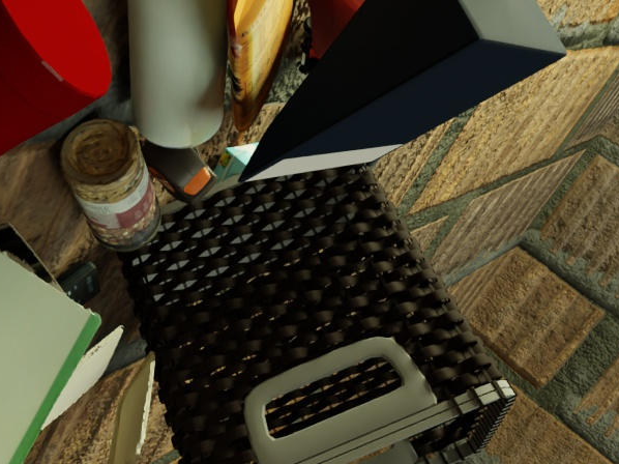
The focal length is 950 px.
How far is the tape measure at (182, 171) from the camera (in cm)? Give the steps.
Edges: (145, 140), (201, 197)
Actual size ≈ 6.2 cm
Apparent size = √((201 − 145)² + (197 − 140)²) = 80 px
Depth = focal length × actual size / apparent size = 950 × 6.2 / 80 = 73.6 cm
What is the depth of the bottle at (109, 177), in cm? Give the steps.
Edges: (90, 120), (131, 250)
Actual size ≈ 9.8 cm
Apparent size = √((131 − 90)² + (250 − 120)²) = 136 px
Depth = focal length × actual size / apparent size = 950 × 9.8 / 136 = 68.5 cm
